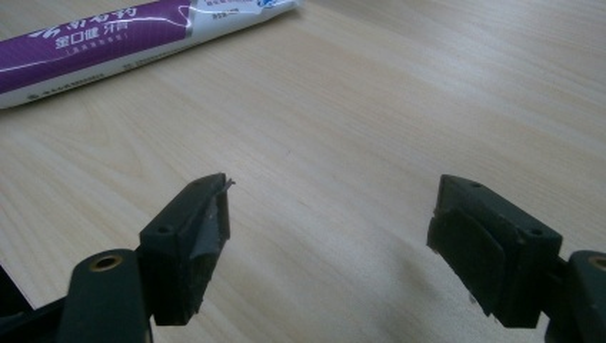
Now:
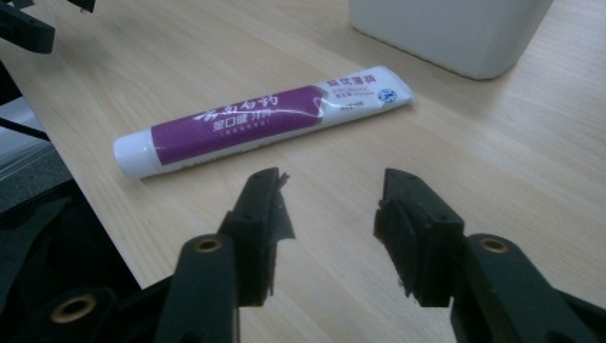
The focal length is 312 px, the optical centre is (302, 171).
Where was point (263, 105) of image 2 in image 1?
[118, 16]
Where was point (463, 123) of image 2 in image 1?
[351, 25]
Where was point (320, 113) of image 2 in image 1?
[188, 23]
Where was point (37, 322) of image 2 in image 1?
on the gripper
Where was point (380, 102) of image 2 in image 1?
[259, 8]
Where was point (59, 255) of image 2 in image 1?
out of view
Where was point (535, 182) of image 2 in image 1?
[418, 74]
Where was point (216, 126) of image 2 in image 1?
[59, 43]
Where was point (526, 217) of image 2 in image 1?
[406, 108]
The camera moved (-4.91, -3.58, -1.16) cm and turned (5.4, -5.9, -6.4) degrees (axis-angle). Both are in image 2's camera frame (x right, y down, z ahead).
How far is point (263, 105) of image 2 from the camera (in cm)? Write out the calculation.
In image 1: (118, 16)
Lens distortion: small
Without the rotation = (118, 16) rotated by (-5.4, 5.9, 6.4) degrees = (180, 42)
Shift in x = 180 - 263 = -83 px
Pixels from centre = 180 - 302 = -122 px
Depth = (focal length * move right - pixels from centre * move ahead) / shift = (312 * (-4.91) - (-122) * (-1.16)) / (-83) = (-1531.92 - 141.52) / (-83) = -1673.44 / (-83) = 20.2 cm
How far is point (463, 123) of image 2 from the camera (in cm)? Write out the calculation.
In image 1: (351, 25)
Lens distortion: small
Without the rotation = (351, 25) rotated by (-5.4, 5.9, 6.4) degrees = (396, 64)
Shift in x = 396 - 463 = -67 px
Pixels from centre = 396 - 302 = 94 px
Depth = (focal length * move right - pixels from centre * move ahead) / shift = (312 * (-4.91) - 94 * (-1.16)) / (-67) = (-1531.92 - (-109.04)) / (-67) = -1422.88 / (-67) = 21.2 cm
